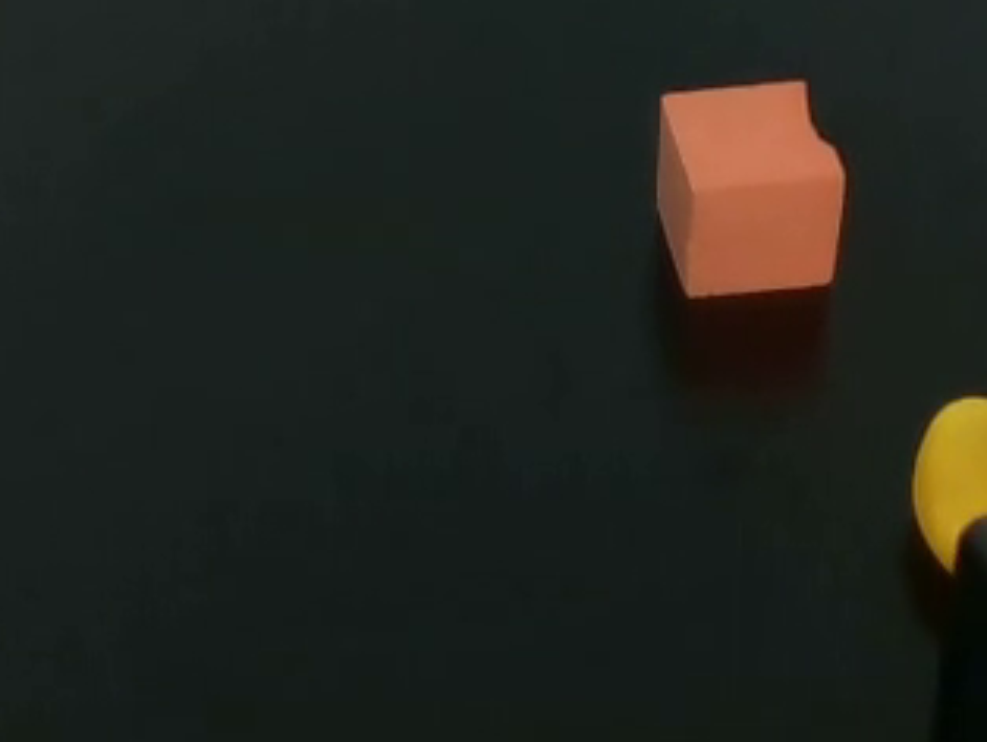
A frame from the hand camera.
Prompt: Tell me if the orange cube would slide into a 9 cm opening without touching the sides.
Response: yes

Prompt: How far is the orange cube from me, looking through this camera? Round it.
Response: 47 cm from the camera.

